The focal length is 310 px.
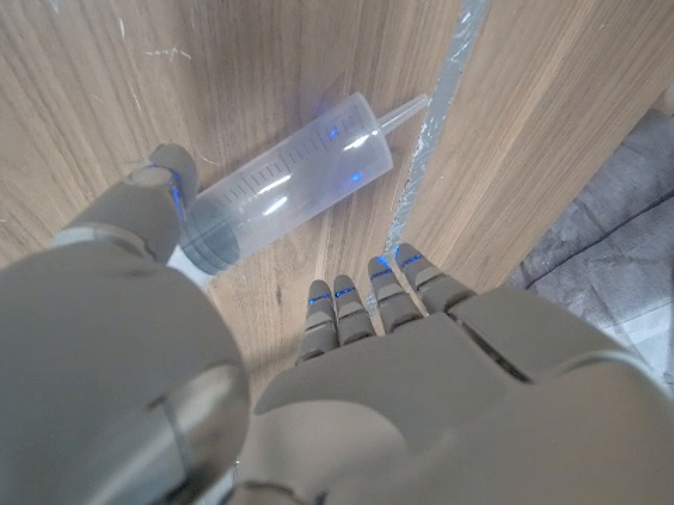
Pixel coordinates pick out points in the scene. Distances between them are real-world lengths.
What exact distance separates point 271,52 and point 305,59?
0.019m

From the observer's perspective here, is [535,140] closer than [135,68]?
No

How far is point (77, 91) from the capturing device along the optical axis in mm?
161

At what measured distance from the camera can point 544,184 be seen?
34.7 cm

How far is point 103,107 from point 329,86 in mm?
121

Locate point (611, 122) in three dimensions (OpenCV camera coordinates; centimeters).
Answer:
(27.7, -12.0, 30.8)

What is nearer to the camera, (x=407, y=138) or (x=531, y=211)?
(x=407, y=138)

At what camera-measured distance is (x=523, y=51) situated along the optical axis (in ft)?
0.724

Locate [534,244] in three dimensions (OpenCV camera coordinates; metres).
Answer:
(0.288, -0.010, 0.447)

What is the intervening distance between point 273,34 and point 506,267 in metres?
0.440

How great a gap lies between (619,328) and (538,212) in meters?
0.165

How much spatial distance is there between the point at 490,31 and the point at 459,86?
0.033 metres

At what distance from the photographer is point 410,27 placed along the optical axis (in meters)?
0.187

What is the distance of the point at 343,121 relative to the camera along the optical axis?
0.187 m

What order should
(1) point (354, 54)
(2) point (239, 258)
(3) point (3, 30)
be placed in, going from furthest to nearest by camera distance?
(2) point (239, 258) → (1) point (354, 54) → (3) point (3, 30)

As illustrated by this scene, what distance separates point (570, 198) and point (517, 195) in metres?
0.104

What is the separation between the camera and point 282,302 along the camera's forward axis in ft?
1.129

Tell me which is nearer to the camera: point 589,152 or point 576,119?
point 576,119

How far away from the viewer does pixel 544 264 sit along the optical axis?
1.460ft

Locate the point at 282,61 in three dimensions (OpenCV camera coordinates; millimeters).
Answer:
(-30, -98, 178)

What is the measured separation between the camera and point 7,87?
152 mm

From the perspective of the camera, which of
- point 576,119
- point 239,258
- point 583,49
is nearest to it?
point 239,258

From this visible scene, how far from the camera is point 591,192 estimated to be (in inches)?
14.81
